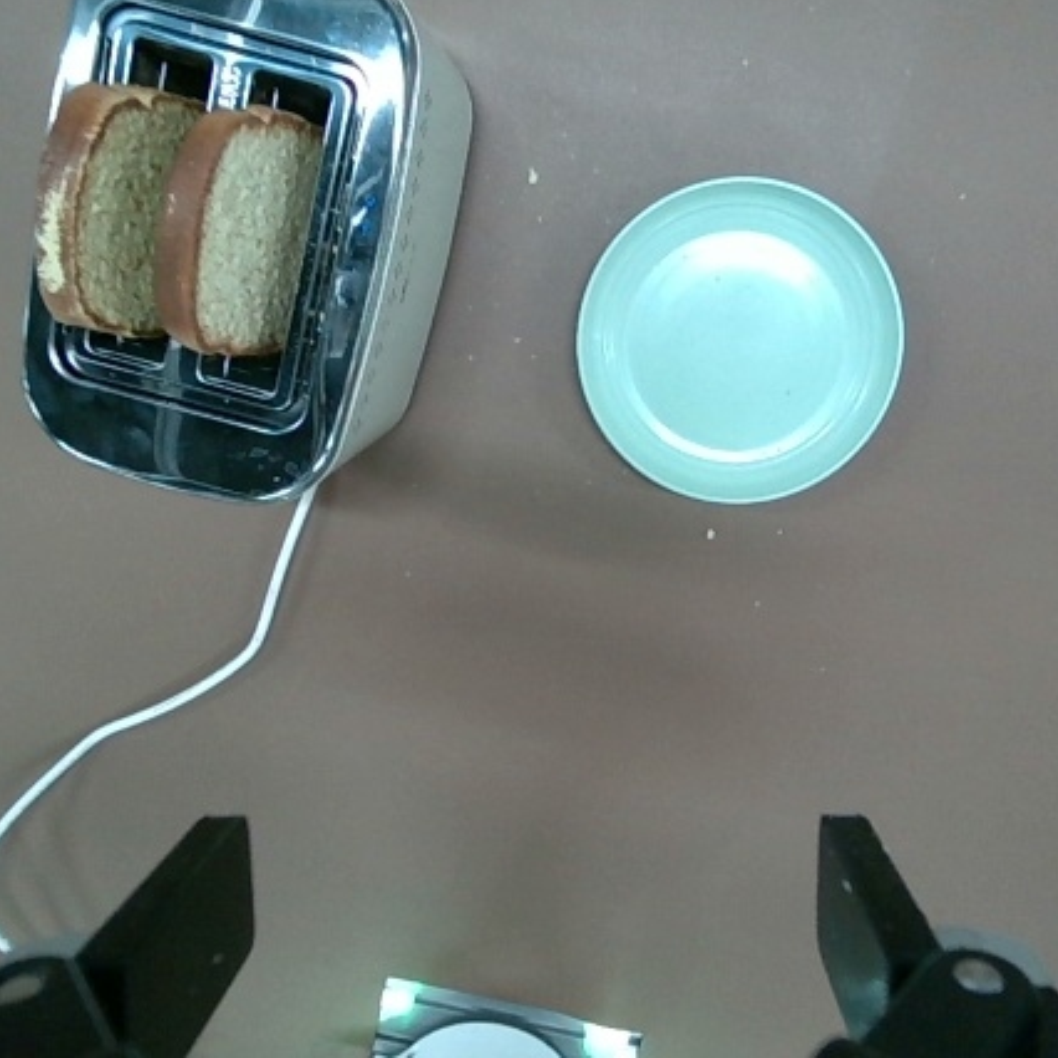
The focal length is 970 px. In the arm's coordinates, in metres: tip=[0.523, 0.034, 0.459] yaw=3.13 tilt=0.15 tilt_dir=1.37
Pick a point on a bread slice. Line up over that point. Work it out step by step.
Bread slice: pixel (113, 145)
Where the gripper would land: (603, 403)
Offset right in the image ≈ -0.190 m
Offset up in the image ≈ 0.141 m
Image right, in the arm's axes = (cos(yaw), sin(yaw)) = (cos(3.13), sin(3.13)) = (-1.000, 0.012)
Image up, in the arm's axes = (-sin(yaw), cos(yaw)) = (-0.012, -1.000)
Move = offset right · image right + offset up · image up = -0.190 · (-1.000, 0.012) + 0.141 · (-0.012, -1.000) = (0.188, -0.143) m
New position = tip + move = (0.523, 0.034) + (0.188, -0.143) = (0.711, -0.109) m
Distance to move = √(0.188² + (-0.143)²) = 0.236 m
Lined up already (within 0.02 m)? 0.236 ≥ 0.02, so no
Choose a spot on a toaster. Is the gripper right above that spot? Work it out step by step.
Toaster: pixel (224, 13)
Where the gripper would land: (603, 403)
Offset right in the image ≈ -0.150 m
Offset up in the image ≈ 0.195 m
Image right, in the arm's axes = (cos(yaw), sin(yaw)) = (cos(3.13), sin(3.13)) = (-1.000, 0.012)
Image up, in the arm's axes = (-sin(yaw), cos(yaw)) = (-0.012, -1.000)
Move = offset right · image right + offset up · image up = -0.150 · (-1.000, 0.012) + 0.195 · (-0.012, -1.000) = (0.148, -0.197) m
New position = tip + move = (0.523, 0.034) + (0.148, -0.197) = (0.671, -0.163) m
Distance to move = √(0.148² + (-0.197)²) = 0.246 m
Lined up (within 0.02 m)? 0.246 ≥ 0.02, so no
